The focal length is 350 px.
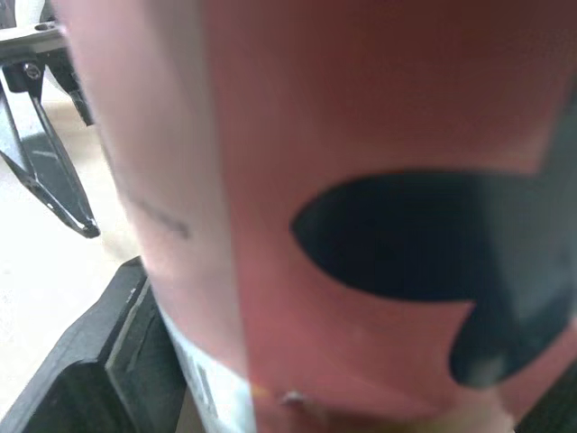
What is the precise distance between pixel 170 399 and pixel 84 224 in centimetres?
6.0

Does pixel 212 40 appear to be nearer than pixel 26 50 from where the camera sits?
Yes

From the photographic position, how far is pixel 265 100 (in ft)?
0.125

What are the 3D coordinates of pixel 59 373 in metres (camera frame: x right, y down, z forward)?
(-0.036, 0.024, 0.055)

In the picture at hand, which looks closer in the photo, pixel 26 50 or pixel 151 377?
pixel 151 377

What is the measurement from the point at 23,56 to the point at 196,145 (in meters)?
0.127

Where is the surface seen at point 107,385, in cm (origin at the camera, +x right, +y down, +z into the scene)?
(-3.0, 2.8, 5.7)

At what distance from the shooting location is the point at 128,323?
2.45 inches

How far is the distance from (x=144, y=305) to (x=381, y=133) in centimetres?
5.3

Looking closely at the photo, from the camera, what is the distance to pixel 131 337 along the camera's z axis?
0.199ft

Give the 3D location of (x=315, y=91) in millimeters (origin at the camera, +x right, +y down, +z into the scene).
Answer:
(3, -13, 37)

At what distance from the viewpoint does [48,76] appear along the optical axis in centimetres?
13.9

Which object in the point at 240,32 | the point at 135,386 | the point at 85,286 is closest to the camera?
the point at 240,32

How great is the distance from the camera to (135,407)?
61 mm

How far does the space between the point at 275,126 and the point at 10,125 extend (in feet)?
0.371

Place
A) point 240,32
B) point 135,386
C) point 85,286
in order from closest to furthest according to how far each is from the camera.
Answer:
1. point 240,32
2. point 135,386
3. point 85,286

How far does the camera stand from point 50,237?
5.16 inches

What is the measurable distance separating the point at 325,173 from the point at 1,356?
0.105 m

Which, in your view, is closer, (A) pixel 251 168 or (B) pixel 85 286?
(A) pixel 251 168

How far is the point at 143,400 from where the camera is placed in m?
0.062

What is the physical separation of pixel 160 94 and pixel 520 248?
1.96 inches

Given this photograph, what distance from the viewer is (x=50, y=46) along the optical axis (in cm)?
13.0

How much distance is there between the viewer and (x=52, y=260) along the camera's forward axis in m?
0.122
